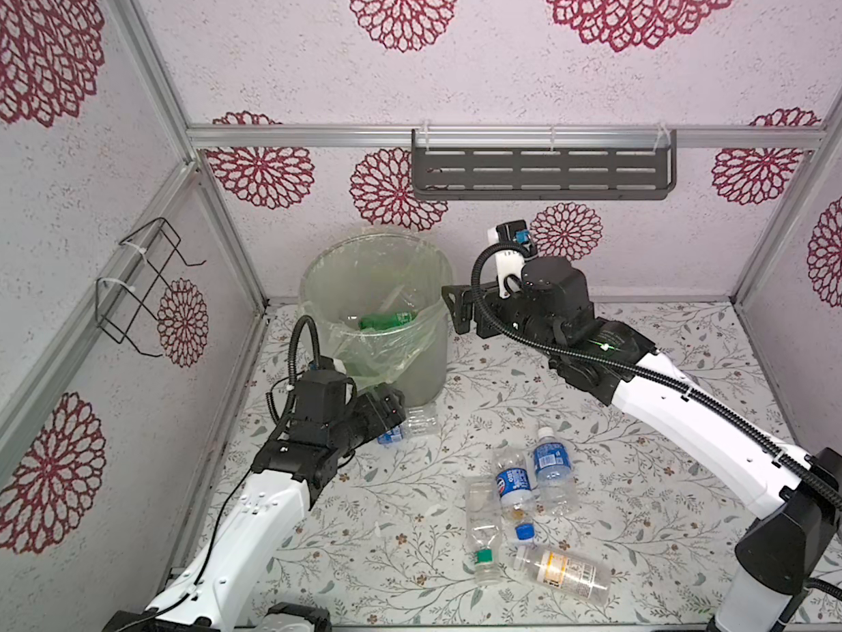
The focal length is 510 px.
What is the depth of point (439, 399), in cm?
105.7
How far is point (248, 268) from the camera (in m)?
1.178
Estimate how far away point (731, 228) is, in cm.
113.5
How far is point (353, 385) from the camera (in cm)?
67.9
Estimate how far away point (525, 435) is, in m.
1.001
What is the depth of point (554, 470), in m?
0.896
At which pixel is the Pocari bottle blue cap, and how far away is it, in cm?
(512, 474), 88.8 cm
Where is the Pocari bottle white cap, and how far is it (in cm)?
(553, 477), 87.8 cm
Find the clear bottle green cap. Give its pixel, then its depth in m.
(480, 495), 0.914 m
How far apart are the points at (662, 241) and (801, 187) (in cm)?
28.1
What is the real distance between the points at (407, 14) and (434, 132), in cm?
18.7
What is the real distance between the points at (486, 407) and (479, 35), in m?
0.668
